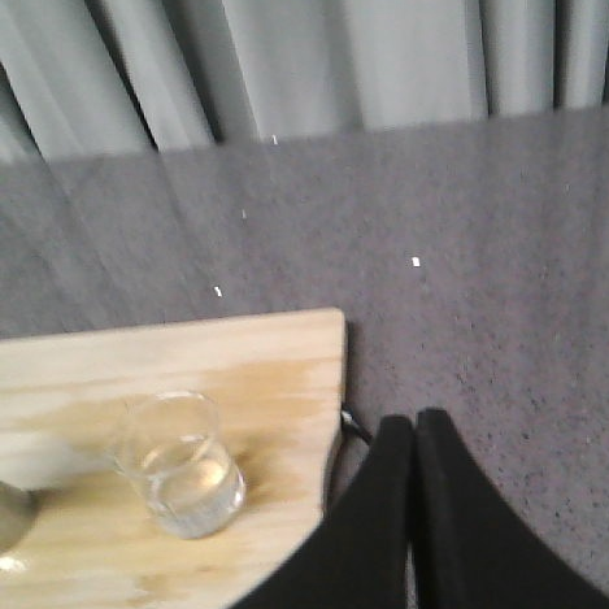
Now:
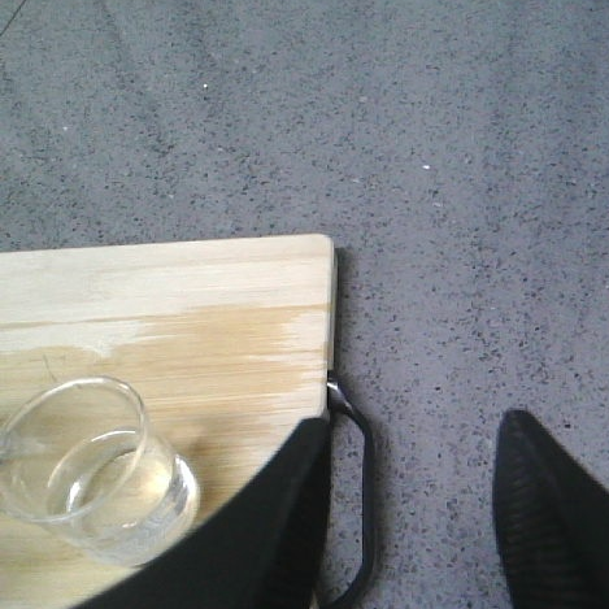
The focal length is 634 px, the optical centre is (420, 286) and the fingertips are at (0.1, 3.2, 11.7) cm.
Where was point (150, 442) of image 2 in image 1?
[215, 444]
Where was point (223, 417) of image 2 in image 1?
[263, 436]
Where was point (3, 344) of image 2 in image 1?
[94, 395]
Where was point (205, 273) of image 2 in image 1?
[247, 340]
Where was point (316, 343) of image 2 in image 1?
[332, 383]
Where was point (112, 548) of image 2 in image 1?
[185, 513]
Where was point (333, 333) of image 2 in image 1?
[345, 378]
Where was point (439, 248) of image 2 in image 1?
[427, 317]
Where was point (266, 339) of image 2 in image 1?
[294, 382]
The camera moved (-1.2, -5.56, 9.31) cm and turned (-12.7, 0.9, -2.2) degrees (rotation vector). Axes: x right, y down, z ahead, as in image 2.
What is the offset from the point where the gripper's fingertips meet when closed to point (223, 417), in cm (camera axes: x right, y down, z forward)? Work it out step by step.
Match in image 1: (263, 436)
Lens distortion: small
With the camera's turn undone = (263, 436) rotated by (12.7, -0.9, 2.2) degrees = (254, 287)
Shift in y = 287 - 417 = -130 px
Pixels from centre = 287 - 286 = 1 px
Depth = (focal length * move down - pixels from centre * move ahead) / shift = (634 * (-5.56) - 1 * 9.31) / (-130) = (-3525.04 - 9.31) / (-130) = -3534.35 / (-130) = 27.2 cm
Right of the camera = (x - centre x) * depth / focal length = (223 - 420) * 27.2 / 634 = -8.5 cm
Down from the camera = (y - centre y) * depth / focal length = (417 - 286) * 27.2 / 634 = 5.6 cm
From the fingertips = (right, down, depth) - fingertips = (-8.5, 5.6, 27.2) - (0.1, 3.2, 11.7) = (-8.6, 2.4, 15.5) cm
Between the fingers? no
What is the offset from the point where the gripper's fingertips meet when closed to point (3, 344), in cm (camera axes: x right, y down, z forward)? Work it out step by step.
Match in image 1: (94, 395)
Lens distortion: small
With the camera's turn undone = (94, 395) rotated by (12.7, -0.9, 2.2) degrees = (84, 241)
Shift in y = 241 - 344 = -103 px
Pixels from centre = 241 - 286 = -45 px
Depth = (focal length * move down - pixels from centre * move ahead) / shift = (634 * (-5.56) - (-45) * 9.31) / (-103) = (-3525.04 - (-418.95)) / (-103) = -3106.09 / (-103) = 30.2 cm
Right of the camera: about -19.6 cm
Down from the camera: about 2.7 cm
From the fingertips = (right, down, depth) - fingertips = (-19.6, 2.7, 30.2) - (0.1, 3.2, 11.7) = (-19.7, -0.5, 18.5) cm
Between the fingers? no
